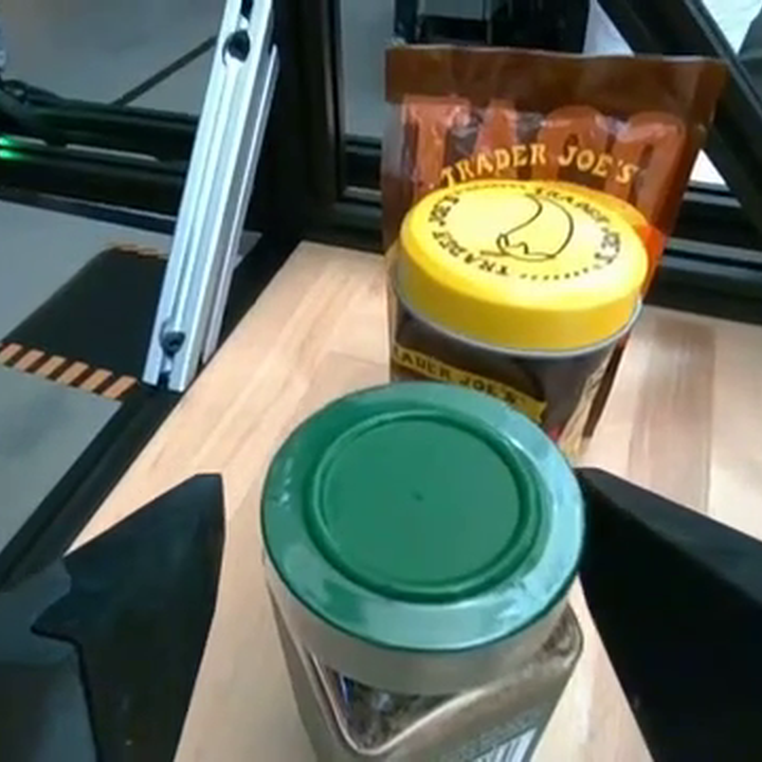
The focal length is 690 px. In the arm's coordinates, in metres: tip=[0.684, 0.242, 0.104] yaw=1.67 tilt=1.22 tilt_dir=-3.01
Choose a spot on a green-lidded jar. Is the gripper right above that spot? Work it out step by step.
Green-lidded jar: pixel (420, 528)
Going straight down, the gripper lands at: (393, 500)
Error right in the picture: about 0.003 m
Error up in the picture: about -0.014 m
Picture right, in the arm's axes = (cos(yaw), sin(yaw)) = (cos(1.67), sin(1.67)) = (-0.099, 0.995)
Picture up, in the arm's axes = (-sin(yaw), cos(yaw)) = (-0.995, -0.099)
Move = error right * picture right + error up * picture up = 0.003 * (-0.099, 0.995) + (-0.014) * (-0.995, -0.099) = (0.014, 0.004) m
New position = tip + move = (0.684, 0.242) + (0.014, 0.004) = (0.698, 0.246) m
Distance to move = sqrt(0.014^2 + 0.004^2) = 0.015 m
Lined up (within 0.02 m)? 0.015 < 0.02, so yes
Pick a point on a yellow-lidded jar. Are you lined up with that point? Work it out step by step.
Yellow-lidded jar: pixel (519, 267)
Going straight down, the gripper lands at: (393, 500)
Error right in the picture: about 0.027 m
Error up in the picture: about 0.038 m
Picture right, in the arm's axes = (cos(yaw), sin(yaw)) = (cos(1.67), sin(1.67)) = (-0.099, 0.995)
Picture up, in the arm's axes = (-sin(yaw), cos(yaw)) = (-0.995, -0.099)
Move = error right * picture right + error up * picture up = 0.027 * (-0.099, 0.995) + 0.038 * (-0.995, -0.099) = (-0.040, 0.023) m
New position = tip + move = (0.684, 0.242) + (-0.040, 0.023) = (0.644, 0.265) m
Distance to move = sqrt((-0.040)^2 + 0.023^2) = 0.046 m
Lined up (within 0.02 m)? 0.046 >= 0.02, so no
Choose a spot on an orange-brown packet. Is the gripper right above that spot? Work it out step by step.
Orange-brown packet: pixel (553, 117)
Going straight down, the gripper lands at: (393, 500)
Error right in the picture: about 0.048 m
Error up in the picture: about 0.103 m
Picture right, in the arm's axes = (cos(yaw), sin(yaw)) = (cos(1.67), sin(1.67)) = (-0.099, 0.995)
Picture up, in the arm's axes = (-sin(yaw), cos(yaw)) = (-0.995, -0.099)
Move = error right * picture right + error up * picture up = 0.048 * (-0.099, 0.995) + 0.103 * (-0.995, -0.099) = (-0.107, 0.038) m
New position = tip + move = (0.684, 0.242) + (-0.107, 0.038) = (0.577, 0.280) m
Distance to move = sqrt((-0.107)^2 + 0.038^2) = 0.114 m
Lined up (within 0.02 m)? 0.114 >= 0.02, so no
